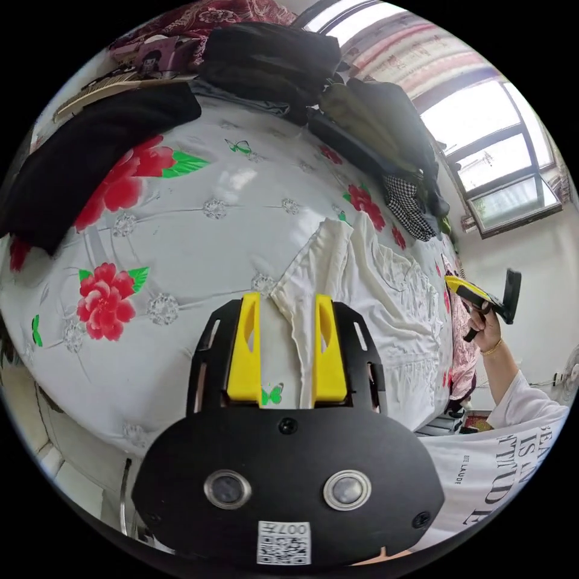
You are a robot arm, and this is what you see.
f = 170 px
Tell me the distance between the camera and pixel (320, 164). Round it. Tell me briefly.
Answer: Pixel (320, 164) has a depth from the camera of 0.32 m.
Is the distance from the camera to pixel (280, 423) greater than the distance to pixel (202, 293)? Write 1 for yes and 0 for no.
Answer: 0
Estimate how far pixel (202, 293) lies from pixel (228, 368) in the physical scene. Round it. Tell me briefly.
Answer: Pixel (228, 368) and pixel (202, 293) sit about 0.12 m from each other.
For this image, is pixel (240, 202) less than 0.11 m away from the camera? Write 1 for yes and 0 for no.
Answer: 0
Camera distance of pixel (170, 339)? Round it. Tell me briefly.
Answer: Measured from the camera, pixel (170, 339) is 0.14 m away.
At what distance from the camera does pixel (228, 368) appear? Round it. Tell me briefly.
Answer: The scene depth at pixel (228, 368) is 0.07 m.
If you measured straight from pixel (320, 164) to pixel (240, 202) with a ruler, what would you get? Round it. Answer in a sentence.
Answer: A straight line from pixel (320, 164) to pixel (240, 202) would be 0.25 m long.
